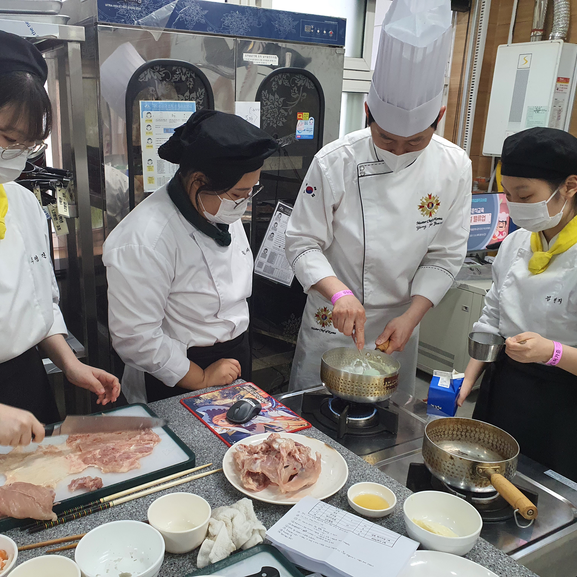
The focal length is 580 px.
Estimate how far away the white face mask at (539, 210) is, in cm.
143.0
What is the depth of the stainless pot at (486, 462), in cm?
114.4
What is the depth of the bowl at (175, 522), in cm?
97.6
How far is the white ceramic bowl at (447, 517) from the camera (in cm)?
97.4
